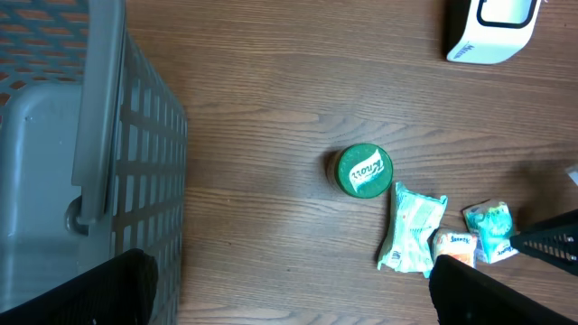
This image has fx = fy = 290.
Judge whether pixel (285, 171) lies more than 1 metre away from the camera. no
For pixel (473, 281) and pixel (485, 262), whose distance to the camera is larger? pixel (485, 262)
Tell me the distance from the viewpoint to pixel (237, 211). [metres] roughly 0.418 metres
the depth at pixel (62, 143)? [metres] roughly 0.393 metres
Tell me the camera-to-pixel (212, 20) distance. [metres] roughly 0.429 metres
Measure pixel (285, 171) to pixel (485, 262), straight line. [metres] roughly 0.307 metres
